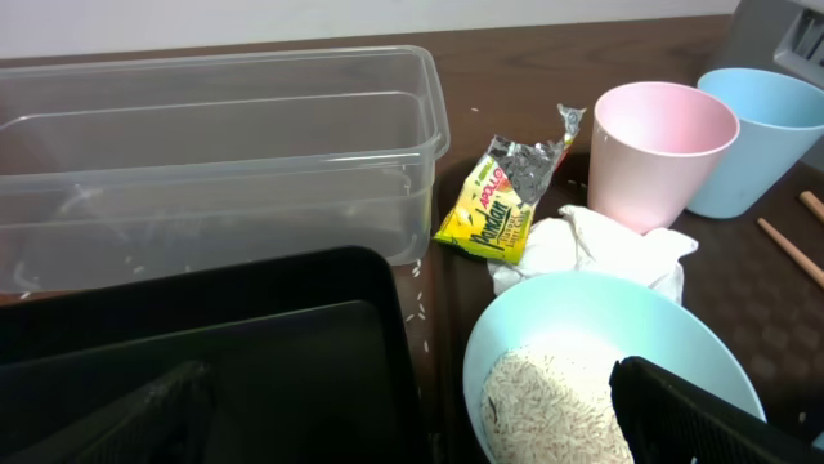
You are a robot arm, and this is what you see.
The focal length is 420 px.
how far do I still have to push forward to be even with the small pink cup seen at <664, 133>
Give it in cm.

About 20.8 cm, forward only.

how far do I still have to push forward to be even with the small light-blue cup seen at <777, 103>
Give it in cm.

About 22.1 cm, forward only.

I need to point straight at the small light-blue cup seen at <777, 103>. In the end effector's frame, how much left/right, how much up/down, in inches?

It's 9.7 in right and 1.1 in up in the gripper's frame.

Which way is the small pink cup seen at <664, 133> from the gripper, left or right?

From what I can see, right.

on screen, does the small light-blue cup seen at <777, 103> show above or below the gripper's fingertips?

In the shot, the small light-blue cup seen at <777, 103> is above the gripper's fingertips.

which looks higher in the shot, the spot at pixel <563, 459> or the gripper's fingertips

The gripper's fingertips are higher in the shot.

